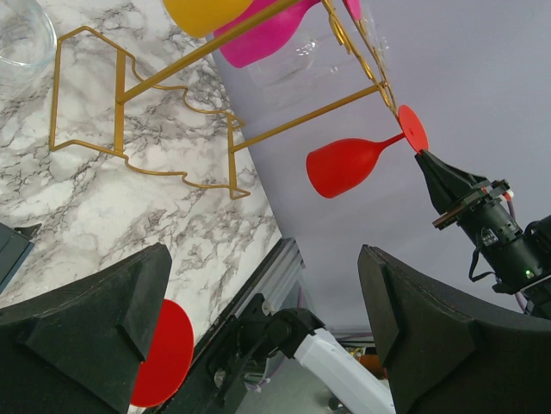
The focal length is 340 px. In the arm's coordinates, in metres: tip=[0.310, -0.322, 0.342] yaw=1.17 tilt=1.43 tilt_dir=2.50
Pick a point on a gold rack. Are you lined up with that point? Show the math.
Gold rack: at (245, 26)
Going straight down, the gripper lands: left of the image
Offset right in the image ≈ 0.063 m
Offset up in the image ≈ 0.262 m
Image right, in the arm's axes = (cos(yaw), sin(yaw)) = (cos(1.17), sin(1.17)) = (0.390, 0.921)
Image up, in the arm's axes = (-sin(yaw), cos(yaw)) = (-0.921, 0.390)
Move = offset right × image right + offset up × image up = 0.063 × (0.390, 0.921) + 0.262 × (-0.921, 0.390) = (-0.217, 0.160) m
Goal = tip + move = (0.310, -0.322) + (-0.217, 0.160) = (0.093, -0.162) m
Length of the move = √((-0.217)² + 0.160²) = 0.270 m
Lined up (within 0.02 m)? 0.270 ≥ 0.02, so no
